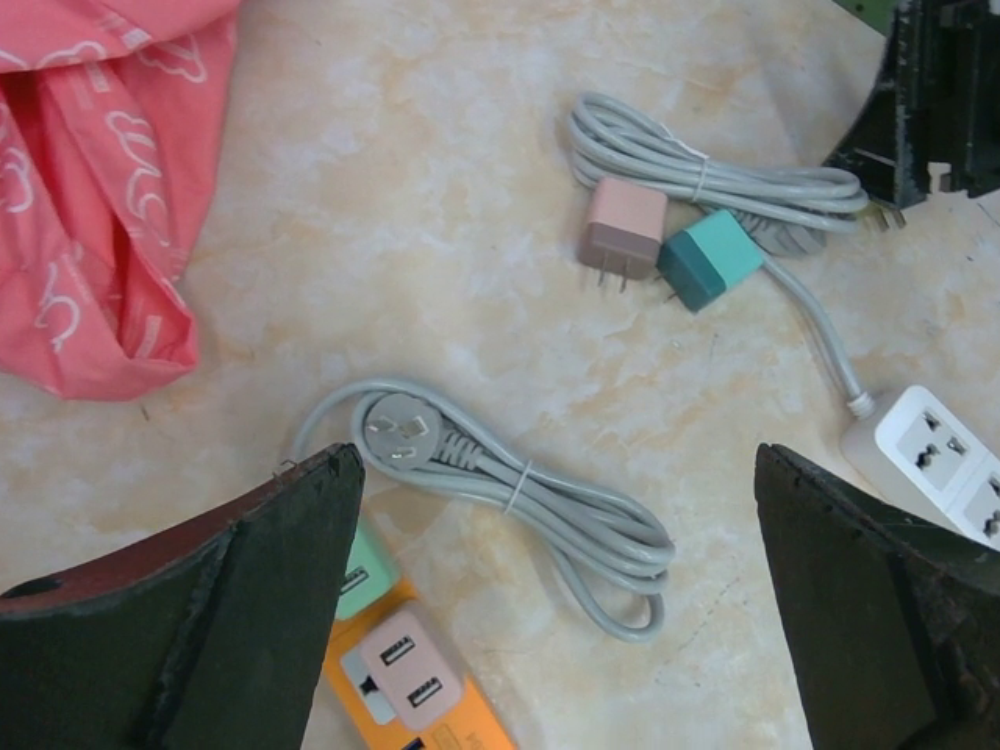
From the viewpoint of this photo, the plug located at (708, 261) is 36.6 cm away.
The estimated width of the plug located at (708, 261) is 5.0 cm.
